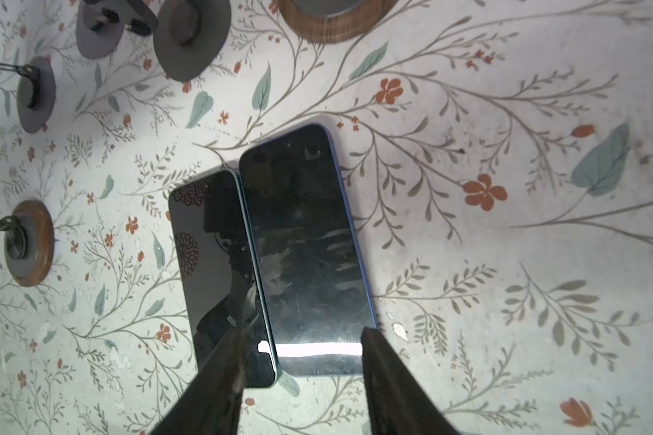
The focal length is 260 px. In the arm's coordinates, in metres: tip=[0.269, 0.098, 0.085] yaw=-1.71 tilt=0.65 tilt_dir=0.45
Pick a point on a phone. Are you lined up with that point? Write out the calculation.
Phone: pixel (315, 289)
Going straight down, the gripper lands at: (351, 291)
Gap right in the picture ≈ -0.023 m
Gap up in the picture ≈ -0.001 m
Picture right, in the arm's axes = (cos(yaw), sin(yaw)) = (cos(-1.71), sin(-1.71)) = (-0.139, -0.990)
Picture up, in the arm's axes = (-sin(yaw), cos(yaw)) = (0.990, -0.139)
Move = gap right × picture right + gap up × picture up = -0.023 × (-0.139, -0.990) + (-0.001) × (0.990, -0.139) = (0.002, 0.023) m
New position = tip + move = (0.269, 0.098) + (0.002, 0.023) = (0.271, 0.121) m
Length of the move = √(0.002² + 0.023²) = 0.023 m
Lined up (within 0.02 m)? 0.023 ≥ 0.02, so no
